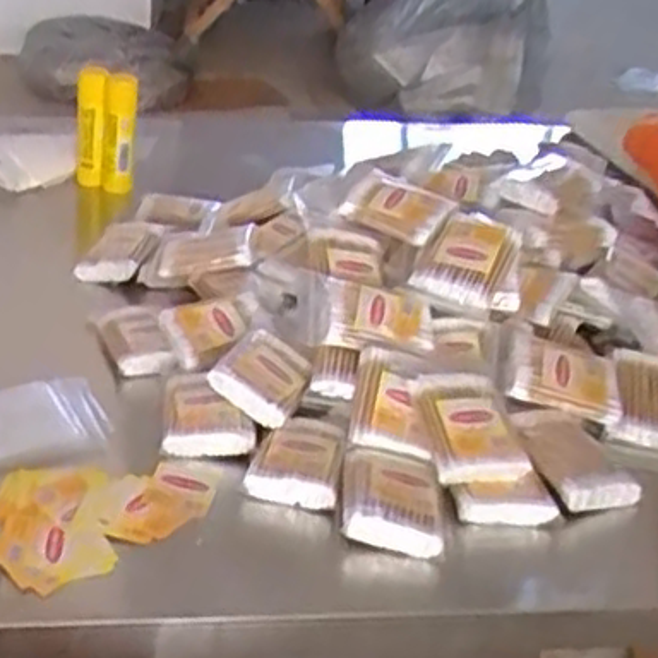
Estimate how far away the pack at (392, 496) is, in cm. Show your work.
Opposite edges: (391, 453), (391, 552)
Physical size ≈ 5.7 cm
Apparent size = 552 − 453 = 99 px
Focal length ≈ 1040 px
Depth = focal length × physical size / apparent size = 1040 × 5.7 / 99 = 59.9 cm
